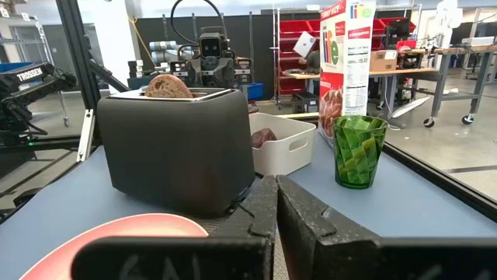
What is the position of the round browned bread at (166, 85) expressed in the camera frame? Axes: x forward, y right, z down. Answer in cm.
[35.5, -11.9, -7.9]

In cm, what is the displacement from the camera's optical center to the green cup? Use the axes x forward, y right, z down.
[38.8, 17.2, -1.6]

